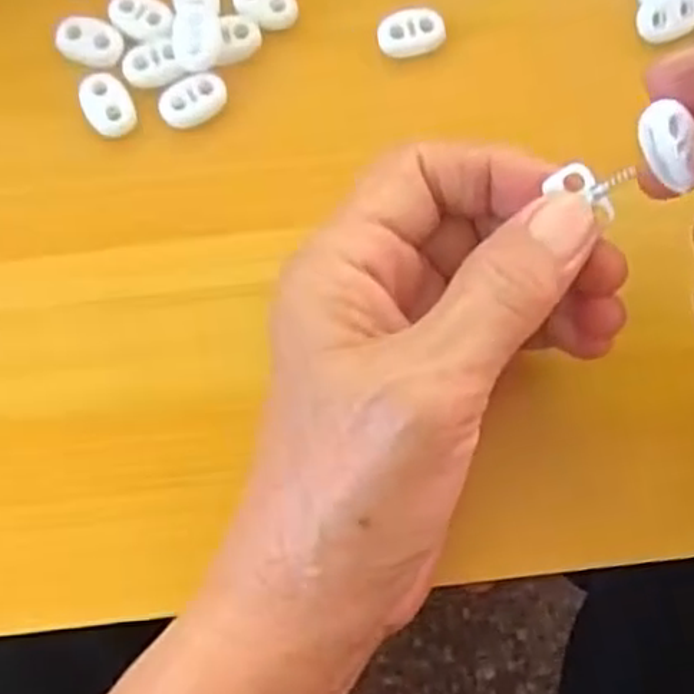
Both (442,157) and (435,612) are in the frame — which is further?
(435,612)

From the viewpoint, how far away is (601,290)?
0.230 m

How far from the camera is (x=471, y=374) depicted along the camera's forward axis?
200 mm

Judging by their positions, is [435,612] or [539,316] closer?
[539,316]

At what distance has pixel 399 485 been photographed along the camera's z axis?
19.9 centimetres

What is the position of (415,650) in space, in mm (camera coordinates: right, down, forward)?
(57, 255, 760)

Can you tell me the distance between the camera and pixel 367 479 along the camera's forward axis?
0.198 metres

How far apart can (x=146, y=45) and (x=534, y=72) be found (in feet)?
0.423

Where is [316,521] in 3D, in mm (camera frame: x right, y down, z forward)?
(-7, 39, 203)

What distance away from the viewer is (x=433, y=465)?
0.657 feet

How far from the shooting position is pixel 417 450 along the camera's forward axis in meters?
0.198

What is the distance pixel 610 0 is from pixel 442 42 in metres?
0.059

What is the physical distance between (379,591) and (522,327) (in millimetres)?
70

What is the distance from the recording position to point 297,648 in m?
0.209

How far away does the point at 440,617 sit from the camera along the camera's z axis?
76.8 cm

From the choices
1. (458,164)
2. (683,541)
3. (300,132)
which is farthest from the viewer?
(300,132)

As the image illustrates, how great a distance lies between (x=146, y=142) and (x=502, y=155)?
0.126 metres

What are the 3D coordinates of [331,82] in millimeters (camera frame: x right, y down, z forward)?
(-5, -88, 304)

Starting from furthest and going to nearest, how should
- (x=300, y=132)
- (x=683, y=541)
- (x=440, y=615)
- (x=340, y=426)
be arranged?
(x=440, y=615)
(x=300, y=132)
(x=683, y=541)
(x=340, y=426)

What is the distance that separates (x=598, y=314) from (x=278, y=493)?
0.314ft

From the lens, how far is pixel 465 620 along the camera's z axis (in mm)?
766

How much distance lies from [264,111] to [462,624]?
0.573 meters
